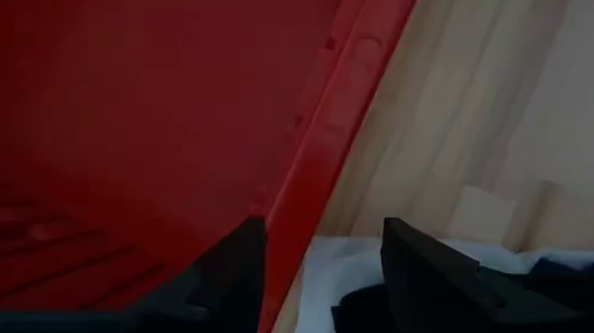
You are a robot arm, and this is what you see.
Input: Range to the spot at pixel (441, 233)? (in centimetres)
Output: Approximately 31.0 cm
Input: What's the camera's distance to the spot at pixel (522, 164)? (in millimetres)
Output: Approximately 305 mm
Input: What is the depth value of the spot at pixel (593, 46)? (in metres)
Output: Approximately 0.306 m
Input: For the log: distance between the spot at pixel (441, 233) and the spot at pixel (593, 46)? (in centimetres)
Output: Approximately 19.6 cm
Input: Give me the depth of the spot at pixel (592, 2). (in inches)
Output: Approximately 12.2 in
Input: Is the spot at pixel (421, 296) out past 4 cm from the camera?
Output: Yes
